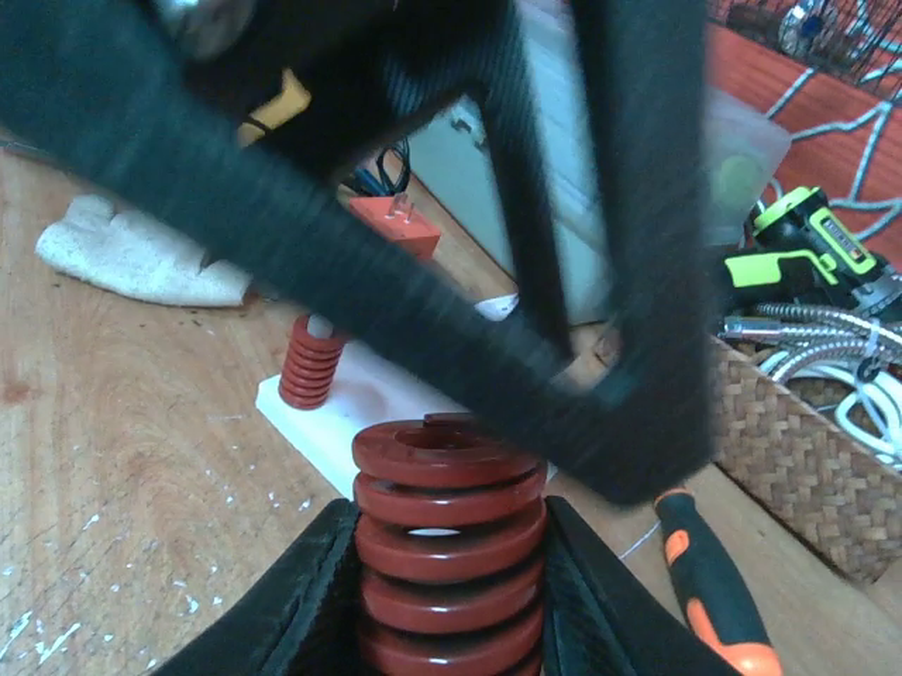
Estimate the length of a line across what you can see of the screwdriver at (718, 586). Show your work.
Actual span: about 3.9 cm
Endpoints: (679, 606), (741, 575)
Span in pixels = sqrt((741 - 679)^2 + (606 - 575)^2) = 69 px
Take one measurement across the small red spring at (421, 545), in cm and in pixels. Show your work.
Actual span: about 2.6 cm
Endpoints: (357, 545), (539, 545)
Span in pixels = 539 - 357 = 182 px
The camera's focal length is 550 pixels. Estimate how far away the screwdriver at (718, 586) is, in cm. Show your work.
Depth = focal length * actual span / span in pixels = 550 * 3.9 / 69 = 31.1 cm
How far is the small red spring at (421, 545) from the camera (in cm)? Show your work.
Depth = focal length * actual span / span in pixels = 550 * 2.6 / 182 = 7.9 cm
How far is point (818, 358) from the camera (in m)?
0.407
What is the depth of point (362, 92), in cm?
10.6
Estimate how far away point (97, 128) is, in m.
0.038
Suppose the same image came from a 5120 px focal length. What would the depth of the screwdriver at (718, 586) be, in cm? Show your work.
Depth = focal length * actual span / span in pixels = 5120 * 3.9 / 69 = 289.4 cm
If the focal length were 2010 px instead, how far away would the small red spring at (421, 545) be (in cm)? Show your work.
Depth = focal length * actual span / span in pixels = 2010 * 2.6 / 182 = 28.7 cm
